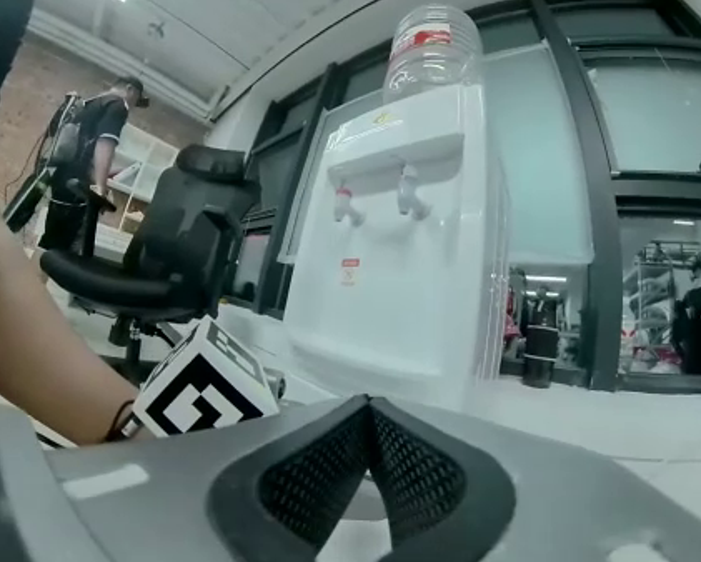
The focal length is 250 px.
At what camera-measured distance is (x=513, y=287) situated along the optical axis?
790mm

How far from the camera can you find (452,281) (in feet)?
0.800

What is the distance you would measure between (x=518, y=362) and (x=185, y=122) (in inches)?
148.13

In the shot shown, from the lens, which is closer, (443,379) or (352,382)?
(443,379)

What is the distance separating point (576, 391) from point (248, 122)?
2.958m

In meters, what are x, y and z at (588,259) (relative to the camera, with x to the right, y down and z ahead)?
(0.770, -0.069, 0.618)

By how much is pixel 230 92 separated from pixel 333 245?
3.168 meters

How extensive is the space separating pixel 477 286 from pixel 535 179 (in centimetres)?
89.0

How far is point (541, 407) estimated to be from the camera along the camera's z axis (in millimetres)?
445

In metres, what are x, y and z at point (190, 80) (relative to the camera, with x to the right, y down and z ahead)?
(-1.937, -2.338, 2.260)

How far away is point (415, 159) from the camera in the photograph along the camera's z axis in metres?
0.318

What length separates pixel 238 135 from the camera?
210.2 cm

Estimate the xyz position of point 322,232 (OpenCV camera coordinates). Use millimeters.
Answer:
(-47, -80, 412)

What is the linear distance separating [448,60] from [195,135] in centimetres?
331.5

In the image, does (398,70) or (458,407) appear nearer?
(458,407)

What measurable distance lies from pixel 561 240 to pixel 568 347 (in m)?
0.363

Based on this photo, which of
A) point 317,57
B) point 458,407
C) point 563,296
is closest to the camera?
point 458,407

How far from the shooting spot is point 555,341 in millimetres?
531

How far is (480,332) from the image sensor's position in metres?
0.231

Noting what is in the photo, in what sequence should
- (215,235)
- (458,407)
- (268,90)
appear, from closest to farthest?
(458,407) < (215,235) < (268,90)

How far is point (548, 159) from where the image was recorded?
753mm

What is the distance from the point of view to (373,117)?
365 millimetres

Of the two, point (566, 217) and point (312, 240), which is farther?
point (566, 217)
